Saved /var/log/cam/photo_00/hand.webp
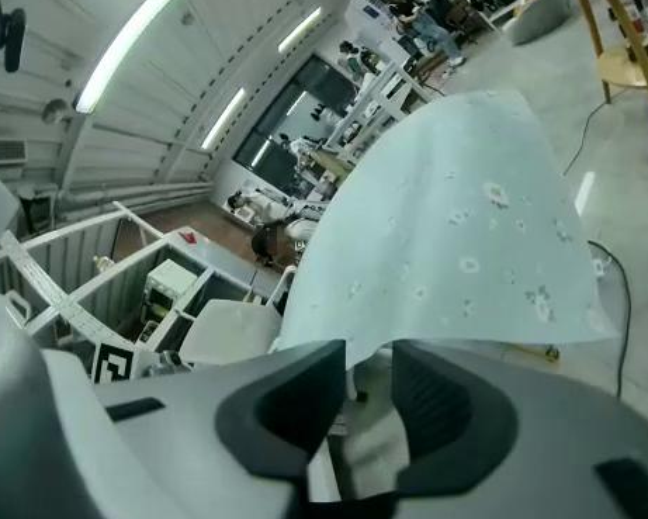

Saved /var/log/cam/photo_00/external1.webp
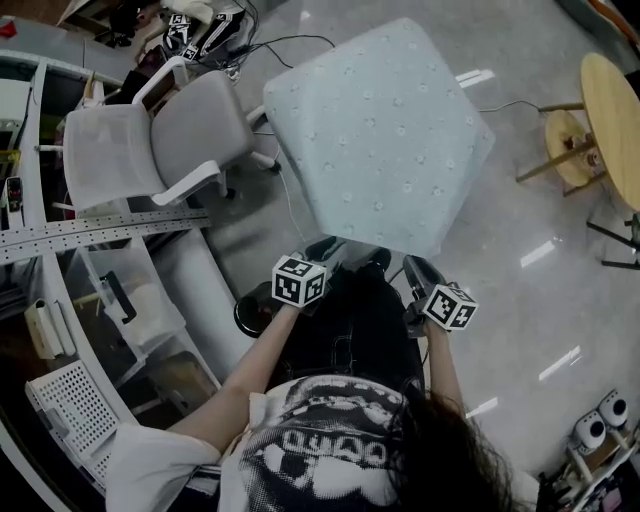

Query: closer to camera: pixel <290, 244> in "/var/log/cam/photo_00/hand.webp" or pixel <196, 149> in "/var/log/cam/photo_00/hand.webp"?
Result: pixel <290, 244> in "/var/log/cam/photo_00/hand.webp"
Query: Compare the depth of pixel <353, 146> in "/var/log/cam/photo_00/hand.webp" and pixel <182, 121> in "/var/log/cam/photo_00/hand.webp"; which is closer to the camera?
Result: pixel <353, 146> in "/var/log/cam/photo_00/hand.webp"
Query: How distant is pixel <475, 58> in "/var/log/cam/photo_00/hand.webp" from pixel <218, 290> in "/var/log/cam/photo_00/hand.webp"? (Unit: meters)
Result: 3.95 m
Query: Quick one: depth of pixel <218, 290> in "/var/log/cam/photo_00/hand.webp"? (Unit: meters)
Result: 1.72 m
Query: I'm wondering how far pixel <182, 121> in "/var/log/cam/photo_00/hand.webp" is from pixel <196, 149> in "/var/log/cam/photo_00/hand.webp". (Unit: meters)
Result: 0.93 m
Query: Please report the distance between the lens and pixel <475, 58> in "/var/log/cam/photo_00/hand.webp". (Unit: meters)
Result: 1.55 m
